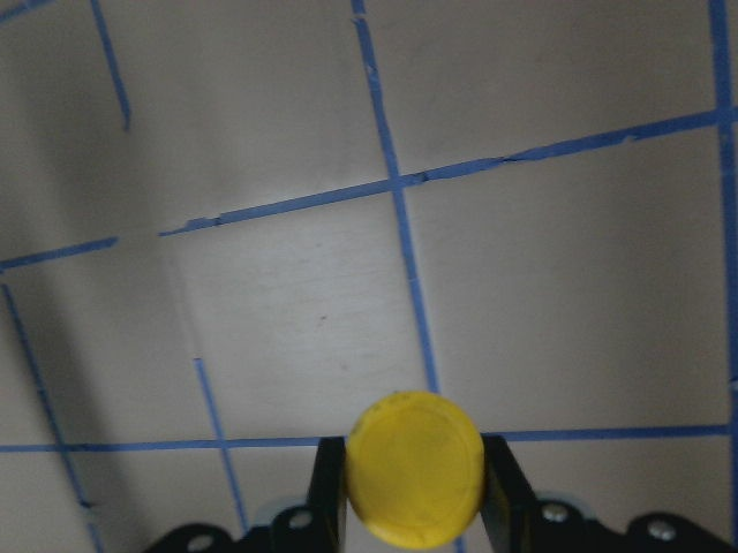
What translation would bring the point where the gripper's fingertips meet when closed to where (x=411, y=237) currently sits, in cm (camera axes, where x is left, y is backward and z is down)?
(-2.2, -29.5, -9.0)

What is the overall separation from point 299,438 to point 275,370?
77 mm

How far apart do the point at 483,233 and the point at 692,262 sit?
15.3 centimetres

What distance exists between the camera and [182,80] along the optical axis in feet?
1.57

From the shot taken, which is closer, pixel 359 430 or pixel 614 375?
pixel 359 430

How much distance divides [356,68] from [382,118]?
0.04m

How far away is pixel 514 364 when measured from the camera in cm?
45.9

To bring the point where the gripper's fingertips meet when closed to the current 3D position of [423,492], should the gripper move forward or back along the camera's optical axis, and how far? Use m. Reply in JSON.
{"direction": "back", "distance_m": 0.018}

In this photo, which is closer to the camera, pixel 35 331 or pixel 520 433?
pixel 520 433

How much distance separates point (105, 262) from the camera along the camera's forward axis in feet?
1.85

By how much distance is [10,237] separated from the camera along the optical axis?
59.6cm

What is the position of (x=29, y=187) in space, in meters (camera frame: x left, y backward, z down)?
(0.363, -0.567, -0.095)

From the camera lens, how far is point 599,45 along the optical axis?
14.70 inches

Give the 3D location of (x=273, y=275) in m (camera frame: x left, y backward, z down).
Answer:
(0.092, -0.506, -0.001)

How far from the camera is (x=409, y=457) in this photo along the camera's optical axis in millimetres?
145

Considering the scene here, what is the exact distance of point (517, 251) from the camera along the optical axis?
43.1 cm

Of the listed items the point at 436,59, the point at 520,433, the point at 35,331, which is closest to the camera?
the point at 436,59

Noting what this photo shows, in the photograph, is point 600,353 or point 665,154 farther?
point 600,353

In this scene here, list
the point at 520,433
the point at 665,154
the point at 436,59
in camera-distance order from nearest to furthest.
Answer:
the point at 665,154 < the point at 436,59 < the point at 520,433

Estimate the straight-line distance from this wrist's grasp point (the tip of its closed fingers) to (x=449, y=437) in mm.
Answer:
22

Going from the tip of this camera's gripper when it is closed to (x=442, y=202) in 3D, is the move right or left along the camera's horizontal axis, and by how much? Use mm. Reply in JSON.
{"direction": "right", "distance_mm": 46}

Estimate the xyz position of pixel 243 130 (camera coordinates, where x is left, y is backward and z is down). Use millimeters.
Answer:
(113, -473, -129)

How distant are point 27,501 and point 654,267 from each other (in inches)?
32.01

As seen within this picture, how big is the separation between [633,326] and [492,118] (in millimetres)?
196

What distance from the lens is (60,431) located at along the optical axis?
0.66m

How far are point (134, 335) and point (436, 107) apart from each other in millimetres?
399

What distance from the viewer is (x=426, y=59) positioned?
411 mm
